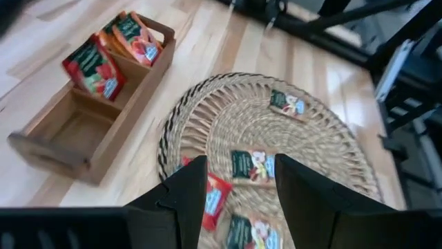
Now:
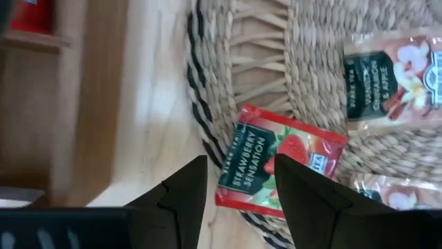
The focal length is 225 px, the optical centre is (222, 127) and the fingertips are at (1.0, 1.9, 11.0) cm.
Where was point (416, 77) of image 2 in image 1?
[260, 163]
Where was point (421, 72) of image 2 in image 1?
[263, 162]
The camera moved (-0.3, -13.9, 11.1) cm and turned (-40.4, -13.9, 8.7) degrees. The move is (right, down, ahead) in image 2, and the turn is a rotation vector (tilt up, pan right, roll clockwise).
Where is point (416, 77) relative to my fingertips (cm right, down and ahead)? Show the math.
Same point in image 1: (260, 163)
Lens distortion: small
Without the rotation = (260, 163) rotated by (40.4, 13.9, -8.7) degrees = (326, -29)
Disparity in y = -29 - 77 = -106 px
Pixels from centre = -29 - 127 = -156 px
Depth = (focal length × move down - pixels from centre × move ahead) / disparity = (225 × (-13.9) - (-156) × 11.1) / (-106) = (-3127.5 - (-1731.6)) / (-106) = -1395.9 / (-106) = 13.2 cm
Right of the camera = (x - centre x) × depth / focal length = (416 - 222) × 13.2 / 225 = 11.4 cm
Down from the camera = (y - centre y) × depth / focal length = (77 - 127) × 13.2 / 225 = -2.9 cm
Offset = (right, down, depth) - fingertips = (11.4, -2.9, 13.2) - (1.0, 1.9, 11.0) = (10.4, -4.8, 2.2) cm
Between the fingers? no
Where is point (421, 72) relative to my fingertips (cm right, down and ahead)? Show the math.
Same point in image 1: (263, 162)
Lens distortion: small
Without the rotation = (263, 162) rotated by (40.4, 13.9, -8.7) degrees = (331, -31)
Disparity in y = -31 - 72 = -103 px
Pixels from centre = -31 - 127 = -158 px
Depth = (focal length × move down - pixels from centre × move ahead) / disparity = (225 × (-13.9) - (-158) × 11.1) / (-103) = (-3127.5 - (-1753.8)) / (-103) = -1373.7 / (-103) = 13.3 cm
Right of the camera = (x - centre x) × depth / focal length = (421 - 222) × 13.3 / 225 = 11.8 cm
Down from the camera = (y - centre y) × depth / focal length = (72 - 127) × 13.3 / 225 = -3.3 cm
Offset = (right, down, depth) - fingertips = (11.8, -3.3, 13.3) - (1.0, 1.9, 11.0) = (10.8, -5.2, 2.3) cm
Between the fingers? no
